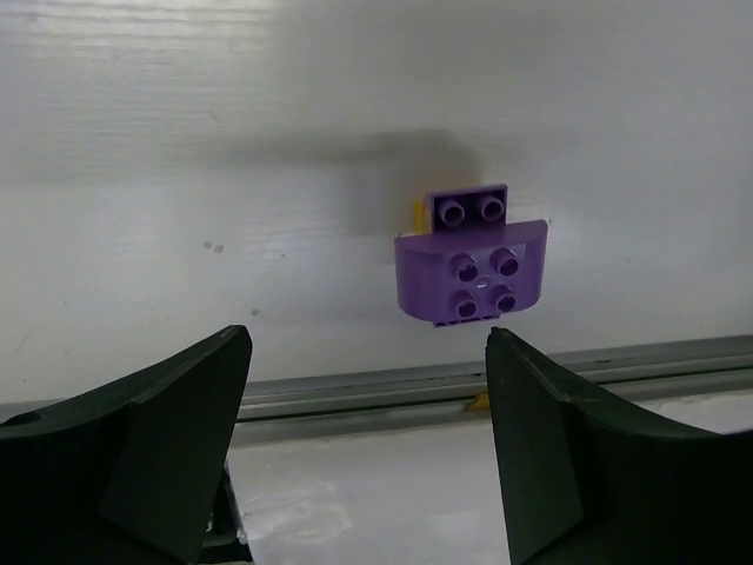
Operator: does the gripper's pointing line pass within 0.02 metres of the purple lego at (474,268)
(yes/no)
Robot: No.
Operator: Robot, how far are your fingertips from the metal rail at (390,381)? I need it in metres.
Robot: Looks like 0.129 metres.
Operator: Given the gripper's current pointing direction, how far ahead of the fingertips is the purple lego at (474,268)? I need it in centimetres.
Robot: About 3.3 centimetres, forward only.
